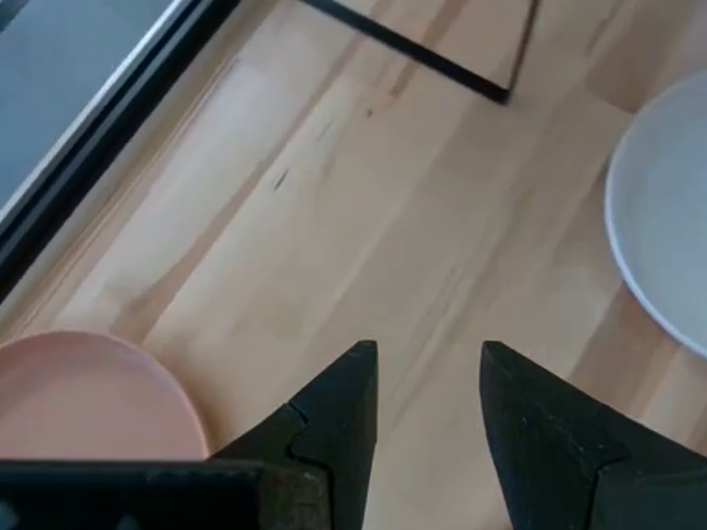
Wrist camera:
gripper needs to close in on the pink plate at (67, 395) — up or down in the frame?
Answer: Down.
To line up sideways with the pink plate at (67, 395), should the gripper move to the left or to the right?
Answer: Left.
